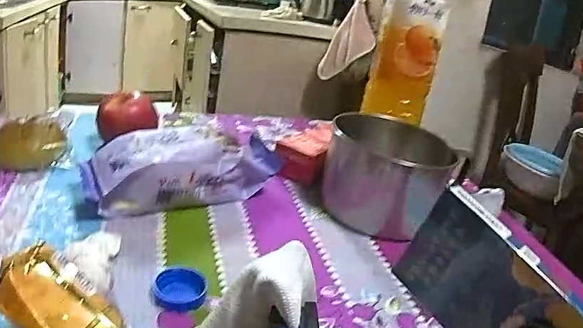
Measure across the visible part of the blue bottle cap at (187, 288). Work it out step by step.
Actual size ≈ 4.1 cm
Edges: (152, 288), (206, 288)
Size in pixels = 206 − 152 = 54 px
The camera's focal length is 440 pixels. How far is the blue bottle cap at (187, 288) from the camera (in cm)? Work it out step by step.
Depth = focal length × actual size / size in pixels = 440 × 4.1 / 54 = 33.4 cm
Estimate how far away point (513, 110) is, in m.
1.632
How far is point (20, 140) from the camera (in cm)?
41.8
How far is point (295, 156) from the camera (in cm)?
49.3
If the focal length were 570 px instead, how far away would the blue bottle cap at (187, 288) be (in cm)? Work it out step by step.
Depth = focal length × actual size / size in pixels = 570 × 4.1 / 54 = 43.3 cm
